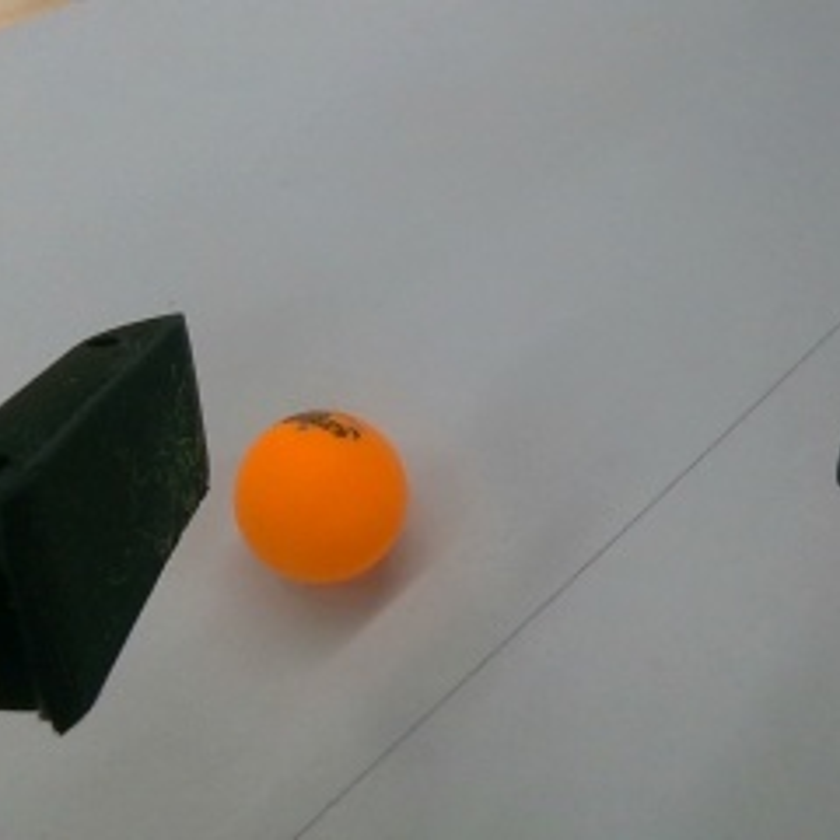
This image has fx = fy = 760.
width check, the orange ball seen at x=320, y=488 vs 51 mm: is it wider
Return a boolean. False
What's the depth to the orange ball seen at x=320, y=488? 161 mm.
